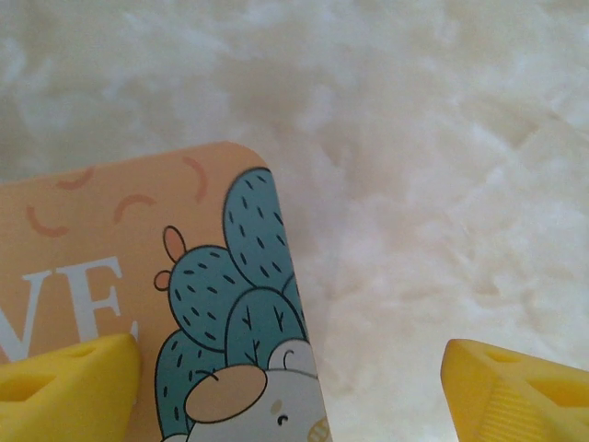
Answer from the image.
Measured from the camera, is the spot at pixel <144, 425> farther than the spot at pixel <31, 385>?
Yep
Measured from the camera, is the spot at pixel <75, 356> farther than the spot at pixel <467, 110>?
Nope
Measured from the camera, is the spot at pixel <472, 31> farther than the spot at pixel <299, 355>?
Yep
How far would I have to move to get from the spot at pixel <585, 325> to the spot at pixel <467, 110> in a straight line? Roughly is fine.
About 5 inches.
What is the depth value of the spot at pixel <585, 325>? Roughly is fine.
7 inches or so.
